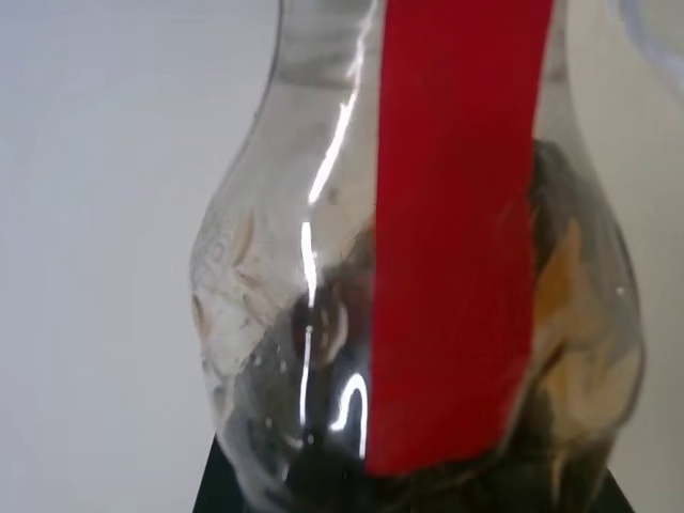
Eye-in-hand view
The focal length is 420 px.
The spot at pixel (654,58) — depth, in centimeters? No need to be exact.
23

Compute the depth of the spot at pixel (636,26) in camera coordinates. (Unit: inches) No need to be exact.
10

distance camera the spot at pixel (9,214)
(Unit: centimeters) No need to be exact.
31

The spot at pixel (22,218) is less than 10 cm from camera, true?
No.

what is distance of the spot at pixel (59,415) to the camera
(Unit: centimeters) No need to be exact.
32

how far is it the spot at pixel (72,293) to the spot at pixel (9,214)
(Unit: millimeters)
76

